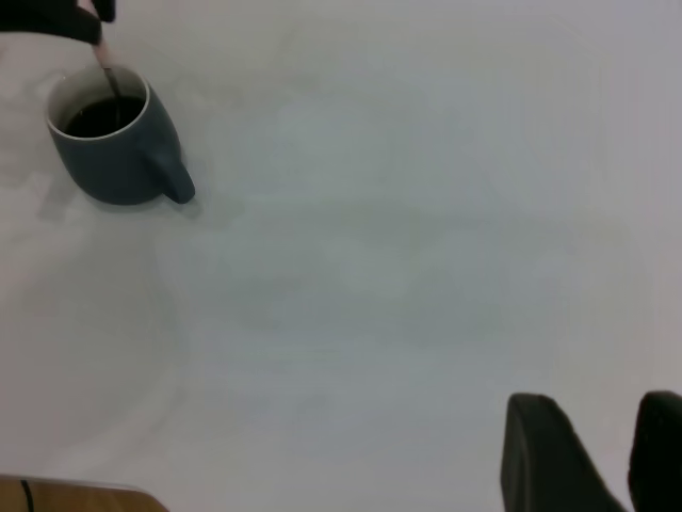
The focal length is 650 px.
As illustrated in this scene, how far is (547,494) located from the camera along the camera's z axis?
0.09m

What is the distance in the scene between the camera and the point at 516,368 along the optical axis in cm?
51.0

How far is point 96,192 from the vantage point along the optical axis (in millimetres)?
569

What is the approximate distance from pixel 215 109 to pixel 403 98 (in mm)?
186

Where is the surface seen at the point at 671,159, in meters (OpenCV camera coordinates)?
(0.317, -0.096, 0.616)

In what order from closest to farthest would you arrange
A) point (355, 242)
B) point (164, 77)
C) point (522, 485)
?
point (522, 485)
point (355, 242)
point (164, 77)

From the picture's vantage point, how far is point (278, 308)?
0.53 metres

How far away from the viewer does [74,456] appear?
1.550 ft

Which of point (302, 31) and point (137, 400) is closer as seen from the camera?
point (137, 400)

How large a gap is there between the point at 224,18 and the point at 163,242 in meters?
0.28

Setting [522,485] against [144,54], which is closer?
[522,485]

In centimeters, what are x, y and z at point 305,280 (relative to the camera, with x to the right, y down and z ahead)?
(-2.5, 1.6, 54.6)

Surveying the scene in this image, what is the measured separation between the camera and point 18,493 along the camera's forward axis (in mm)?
459

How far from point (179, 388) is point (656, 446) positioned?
423 millimetres

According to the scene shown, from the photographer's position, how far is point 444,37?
0.69 m

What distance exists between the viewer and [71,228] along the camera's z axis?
1.867ft

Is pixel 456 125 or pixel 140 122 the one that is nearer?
pixel 140 122

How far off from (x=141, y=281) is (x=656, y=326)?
0.42m

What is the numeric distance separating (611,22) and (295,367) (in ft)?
1.70

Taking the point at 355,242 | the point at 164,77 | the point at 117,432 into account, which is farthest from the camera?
the point at 164,77

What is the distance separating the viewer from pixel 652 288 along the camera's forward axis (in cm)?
54.7

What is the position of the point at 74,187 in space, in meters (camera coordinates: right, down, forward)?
(-0.236, -0.067, 0.591)

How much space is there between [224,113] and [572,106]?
344mm
